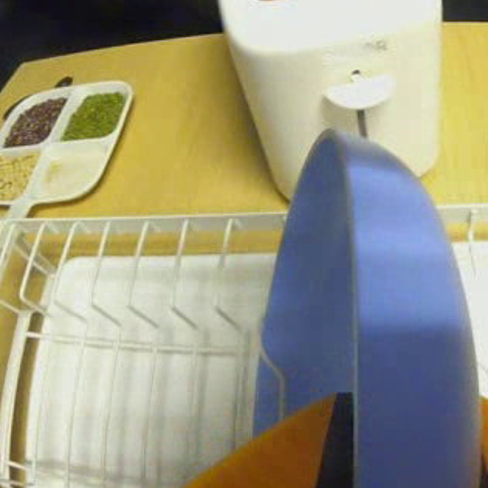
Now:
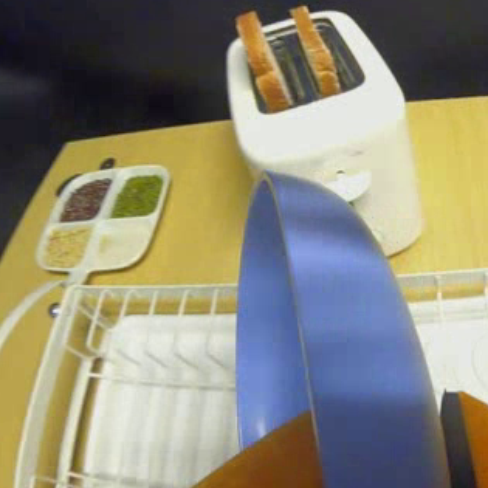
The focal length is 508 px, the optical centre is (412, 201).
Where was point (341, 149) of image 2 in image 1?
[359, 42]
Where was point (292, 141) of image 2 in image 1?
[294, 34]
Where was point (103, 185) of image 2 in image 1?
[56, 104]
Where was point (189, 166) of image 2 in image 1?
[158, 82]
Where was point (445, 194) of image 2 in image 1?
[459, 123]
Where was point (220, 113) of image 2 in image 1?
[204, 20]
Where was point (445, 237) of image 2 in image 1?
[462, 169]
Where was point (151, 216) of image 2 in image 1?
[108, 138]
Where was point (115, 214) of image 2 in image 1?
[67, 137]
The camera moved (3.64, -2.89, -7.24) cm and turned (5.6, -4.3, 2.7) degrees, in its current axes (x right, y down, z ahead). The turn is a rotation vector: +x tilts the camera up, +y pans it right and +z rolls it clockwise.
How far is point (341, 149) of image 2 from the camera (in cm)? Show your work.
Same point in image 1: (359, 42)
Lens distortion: too large to triangulate
Estimated depth ≈ 33.3 cm
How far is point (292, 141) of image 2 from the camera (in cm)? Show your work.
Same point in image 1: (294, 34)
Lens distortion: too large to triangulate
Estimated depth ≈ 32.7 cm
